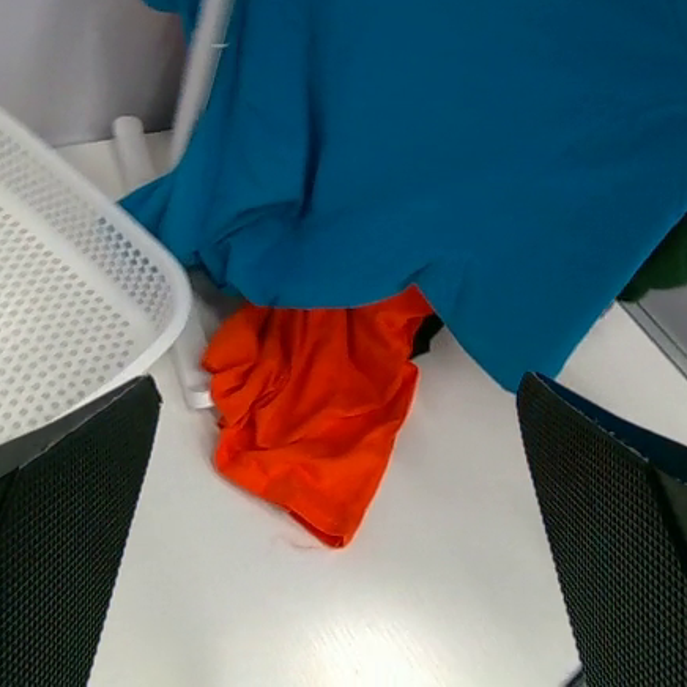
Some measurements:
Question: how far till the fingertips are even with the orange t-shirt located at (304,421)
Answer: about 0.197 meters

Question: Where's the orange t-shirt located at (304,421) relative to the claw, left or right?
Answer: left

